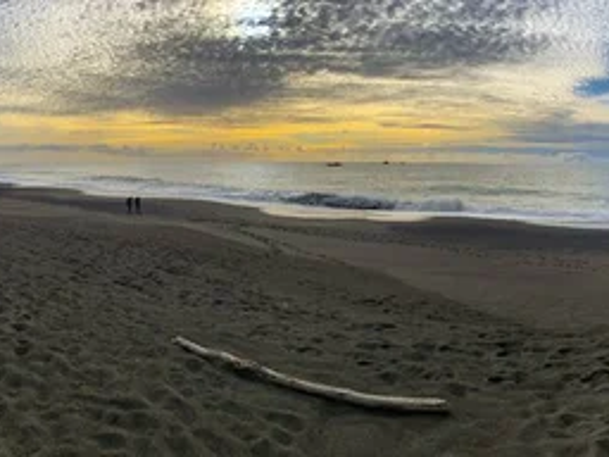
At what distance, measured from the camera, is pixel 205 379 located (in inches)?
290

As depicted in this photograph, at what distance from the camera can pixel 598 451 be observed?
5.63 metres

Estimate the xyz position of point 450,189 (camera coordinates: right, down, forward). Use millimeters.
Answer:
(12862, -3450, 63102)

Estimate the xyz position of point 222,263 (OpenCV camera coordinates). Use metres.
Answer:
(-1.64, 0.72, 15.75)

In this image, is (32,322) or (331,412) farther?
(32,322)

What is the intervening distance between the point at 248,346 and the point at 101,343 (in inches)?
64.3

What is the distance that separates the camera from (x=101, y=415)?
6.16m

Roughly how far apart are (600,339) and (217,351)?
489 cm

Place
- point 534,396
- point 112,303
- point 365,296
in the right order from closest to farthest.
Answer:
point 534,396 → point 112,303 → point 365,296

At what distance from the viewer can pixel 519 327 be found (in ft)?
34.0

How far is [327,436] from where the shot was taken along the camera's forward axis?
20.5 ft

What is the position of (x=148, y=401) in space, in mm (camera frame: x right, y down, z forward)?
(-1289, 1469, 6555)

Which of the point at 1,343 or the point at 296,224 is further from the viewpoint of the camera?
the point at 296,224

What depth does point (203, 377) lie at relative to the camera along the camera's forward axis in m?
7.42

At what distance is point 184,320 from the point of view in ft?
32.9

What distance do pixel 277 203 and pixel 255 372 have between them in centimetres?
3582

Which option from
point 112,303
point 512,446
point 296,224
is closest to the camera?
point 512,446

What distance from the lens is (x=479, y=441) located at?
20.3 ft

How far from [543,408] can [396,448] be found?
65.3 inches

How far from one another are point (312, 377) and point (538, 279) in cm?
830

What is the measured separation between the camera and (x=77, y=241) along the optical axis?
1724 cm

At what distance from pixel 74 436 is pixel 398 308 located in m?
6.90

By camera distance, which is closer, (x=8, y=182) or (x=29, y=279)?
(x=29, y=279)
